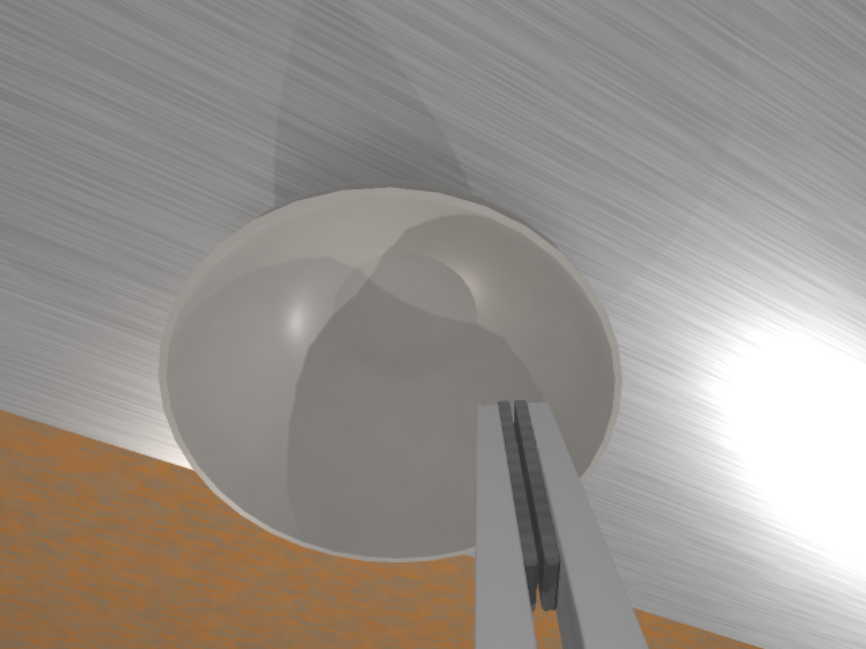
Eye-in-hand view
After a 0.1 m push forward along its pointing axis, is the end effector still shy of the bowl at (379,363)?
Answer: Yes.
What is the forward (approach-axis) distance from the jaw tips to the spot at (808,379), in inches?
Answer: ~7.6 in.
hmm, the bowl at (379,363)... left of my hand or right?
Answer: Left.
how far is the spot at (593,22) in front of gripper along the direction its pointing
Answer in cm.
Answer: ~19.5 cm.
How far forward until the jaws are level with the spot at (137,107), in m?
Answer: ~0.196 m.
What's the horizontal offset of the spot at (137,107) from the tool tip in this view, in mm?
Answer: Left by 141 mm.
